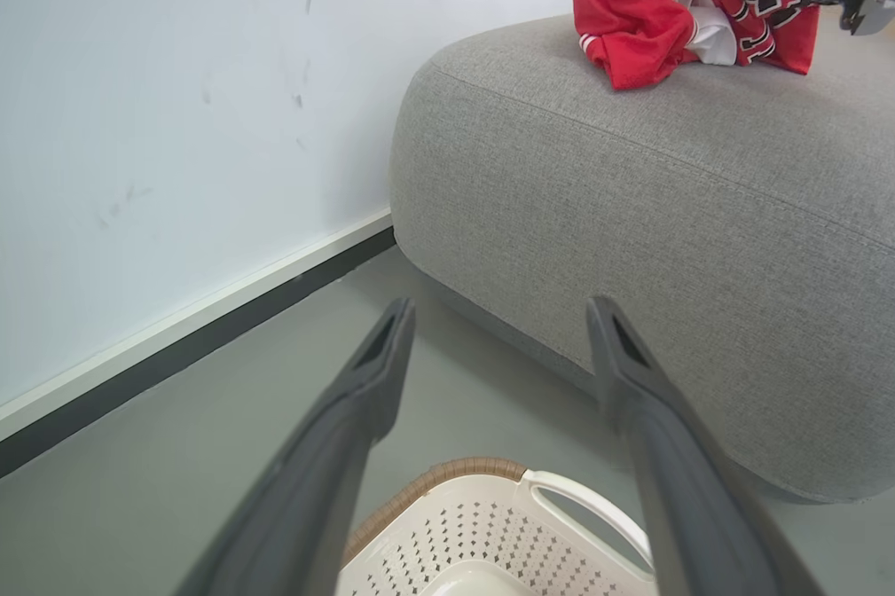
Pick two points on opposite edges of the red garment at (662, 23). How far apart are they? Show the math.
Physical span ≈ 20.5 cm
Opposite edges: (575, 23), (817, 23)
Span in the image = 817 - 575 = 242 px
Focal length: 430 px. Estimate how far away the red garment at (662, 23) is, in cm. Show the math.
Distance = focal length × physical span / span in the image = 430 × 20.5 / 242 = 36.4 cm
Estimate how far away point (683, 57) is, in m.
0.36
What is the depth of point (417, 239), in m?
0.46
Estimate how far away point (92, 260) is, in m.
0.36
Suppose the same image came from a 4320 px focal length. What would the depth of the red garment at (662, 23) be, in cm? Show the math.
Distance = focal length × physical span / span in the image = 4320 × 20.5 / 242 = 366.0 cm
